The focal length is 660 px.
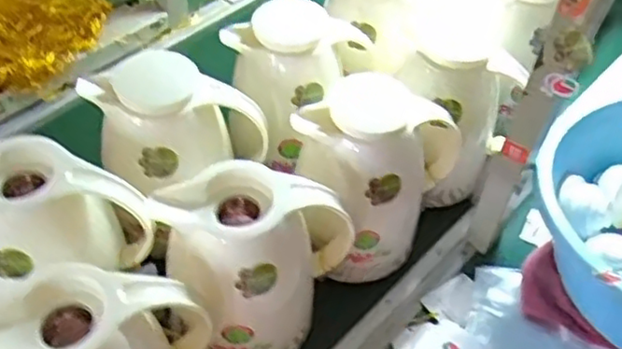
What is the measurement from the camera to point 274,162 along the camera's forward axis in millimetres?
787

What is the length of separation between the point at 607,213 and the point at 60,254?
59.5 cm

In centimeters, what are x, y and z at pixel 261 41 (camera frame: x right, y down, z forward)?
(-5.5, -14.5, 72.0)

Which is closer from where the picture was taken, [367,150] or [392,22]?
[367,150]

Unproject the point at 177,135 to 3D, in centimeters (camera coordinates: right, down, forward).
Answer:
(-13.2, -3.8, 65.4)

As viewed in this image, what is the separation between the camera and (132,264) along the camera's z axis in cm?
66.3

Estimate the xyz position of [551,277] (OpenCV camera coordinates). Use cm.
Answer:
(26.8, 11.5, 73.4)

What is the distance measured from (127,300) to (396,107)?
34.9 centimetres

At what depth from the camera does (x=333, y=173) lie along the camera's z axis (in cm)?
65.6

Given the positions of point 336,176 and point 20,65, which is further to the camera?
point 20,65

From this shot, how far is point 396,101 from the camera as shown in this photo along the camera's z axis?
697mm

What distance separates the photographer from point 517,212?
0.809m

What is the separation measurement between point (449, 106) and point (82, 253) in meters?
0.404

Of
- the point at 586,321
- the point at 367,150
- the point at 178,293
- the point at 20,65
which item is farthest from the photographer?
the point at 20,65

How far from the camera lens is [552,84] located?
58.8 centimetres

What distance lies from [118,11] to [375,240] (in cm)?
55.9

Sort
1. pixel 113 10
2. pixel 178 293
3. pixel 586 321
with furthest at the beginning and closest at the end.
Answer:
pixel 113 10 > pixel 586 321 > pixel 178 293

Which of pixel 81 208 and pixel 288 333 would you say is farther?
pixel 288 333

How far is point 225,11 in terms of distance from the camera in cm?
108.8

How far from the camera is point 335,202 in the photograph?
23.81 inches

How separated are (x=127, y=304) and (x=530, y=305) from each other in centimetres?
44.8

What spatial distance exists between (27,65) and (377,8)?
1.500ft

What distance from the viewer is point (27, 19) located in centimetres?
92.8
